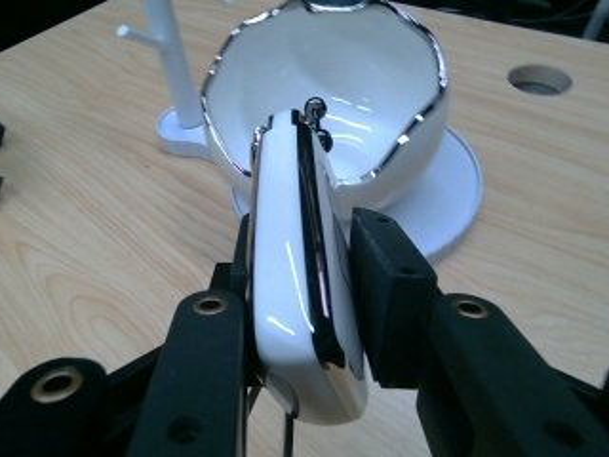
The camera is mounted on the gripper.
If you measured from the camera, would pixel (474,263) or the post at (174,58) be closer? Pixel (474,263)
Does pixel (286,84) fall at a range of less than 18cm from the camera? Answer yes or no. No
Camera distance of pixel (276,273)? 7.8cm
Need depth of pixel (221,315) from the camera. 7.0cm
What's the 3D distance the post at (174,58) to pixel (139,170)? 9.1cm
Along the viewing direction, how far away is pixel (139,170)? 32.3cm
